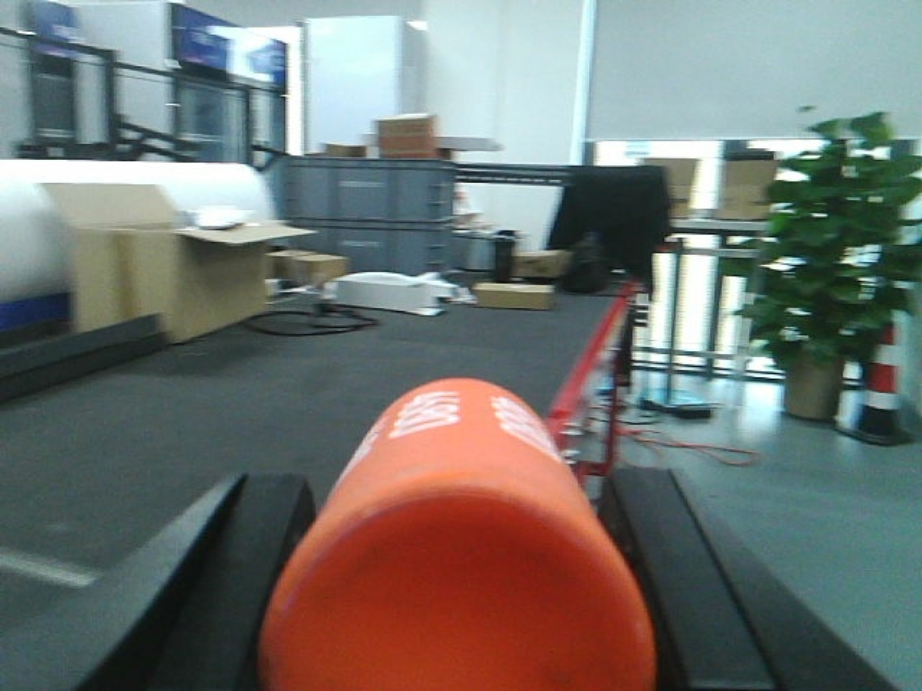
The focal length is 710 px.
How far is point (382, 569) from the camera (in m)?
0.085
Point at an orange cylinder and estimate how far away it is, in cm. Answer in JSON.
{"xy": [455, 567], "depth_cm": 8.5}
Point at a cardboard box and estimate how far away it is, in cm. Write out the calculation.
Location: (510, 295)
Edge pixels: (475, 294), (552, 297)
Size in the image = sqrt((552 - 475)^2 + (297 - 294)^2) = 77 px
True size ≈ 21.3 cm
Depth = focal length * true size / size in the image = 710 * 21.3 / 77 = 196.4 cm
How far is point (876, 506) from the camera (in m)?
2.395
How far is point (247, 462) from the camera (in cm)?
95.4
